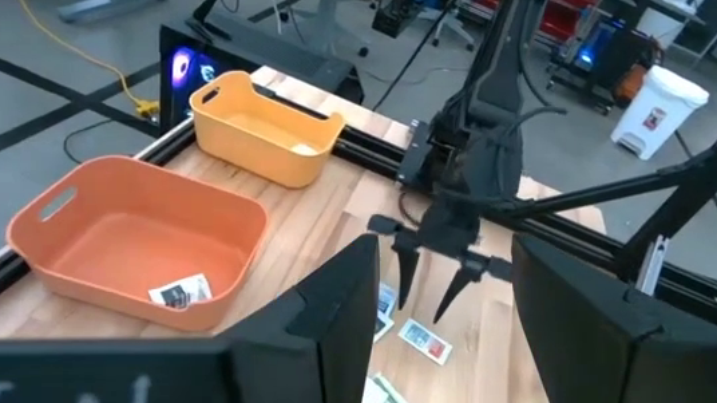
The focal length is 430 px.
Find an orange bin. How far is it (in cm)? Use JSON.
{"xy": [130, 228], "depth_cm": 49.7}
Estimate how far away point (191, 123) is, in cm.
64.6
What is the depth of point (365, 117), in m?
0.853
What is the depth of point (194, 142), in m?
0.642
